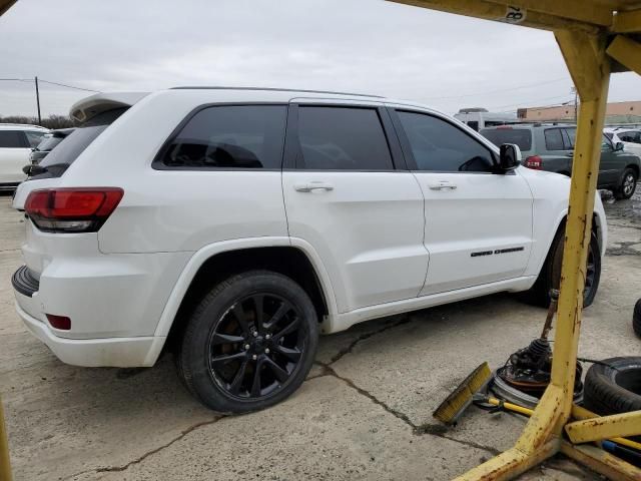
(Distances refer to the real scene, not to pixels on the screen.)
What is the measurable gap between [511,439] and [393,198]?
5.07 feet

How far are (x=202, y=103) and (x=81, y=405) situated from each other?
1.91 metres

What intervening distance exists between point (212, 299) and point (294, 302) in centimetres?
50

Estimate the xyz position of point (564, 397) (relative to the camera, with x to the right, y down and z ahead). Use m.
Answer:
(1.19, 0.76, 2.46)

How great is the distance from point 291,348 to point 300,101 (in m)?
1.52

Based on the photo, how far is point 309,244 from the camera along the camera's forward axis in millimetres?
2902

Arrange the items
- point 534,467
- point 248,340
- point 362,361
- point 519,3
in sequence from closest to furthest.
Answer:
point 519,3
point 534,467
point 248,340
point 362,361

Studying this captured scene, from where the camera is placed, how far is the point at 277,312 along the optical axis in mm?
2873

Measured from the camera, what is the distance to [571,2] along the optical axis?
194 cm

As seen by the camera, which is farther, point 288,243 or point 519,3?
point 288,243

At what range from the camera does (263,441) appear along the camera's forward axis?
2629mm

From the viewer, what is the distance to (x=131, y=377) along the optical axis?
3.35 metres

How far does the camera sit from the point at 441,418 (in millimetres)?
2781

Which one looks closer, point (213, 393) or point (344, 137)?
point (213, 393)

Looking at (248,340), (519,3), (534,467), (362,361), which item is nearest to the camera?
(519,3)

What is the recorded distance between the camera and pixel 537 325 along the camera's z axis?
420cm

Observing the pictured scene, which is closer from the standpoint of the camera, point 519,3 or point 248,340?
point 519,3

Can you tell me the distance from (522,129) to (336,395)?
8.46m

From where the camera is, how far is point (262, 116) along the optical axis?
298cm

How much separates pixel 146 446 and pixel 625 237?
26.3 ft

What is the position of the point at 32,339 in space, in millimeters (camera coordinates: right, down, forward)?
(-2280, 781, 3990)

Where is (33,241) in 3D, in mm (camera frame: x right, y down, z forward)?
(-1522, 3, 2674)

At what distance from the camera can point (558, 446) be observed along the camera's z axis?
2.48m
